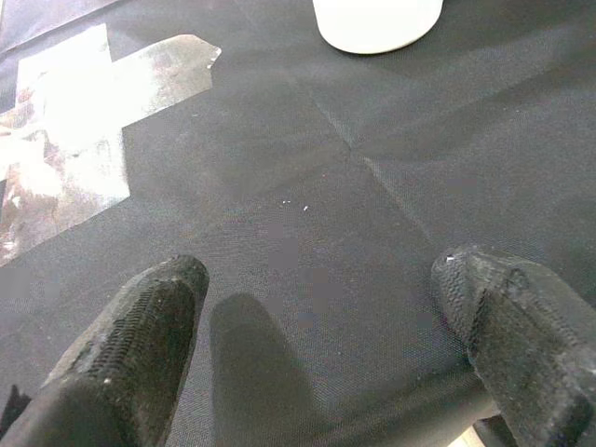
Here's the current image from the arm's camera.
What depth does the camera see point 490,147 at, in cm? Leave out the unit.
12.9
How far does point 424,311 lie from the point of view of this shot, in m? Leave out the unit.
0.107
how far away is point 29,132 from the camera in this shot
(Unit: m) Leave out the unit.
0.190
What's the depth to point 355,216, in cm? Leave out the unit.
12.7
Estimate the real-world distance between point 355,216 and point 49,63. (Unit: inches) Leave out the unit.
8.2
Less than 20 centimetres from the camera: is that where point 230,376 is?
Yes.
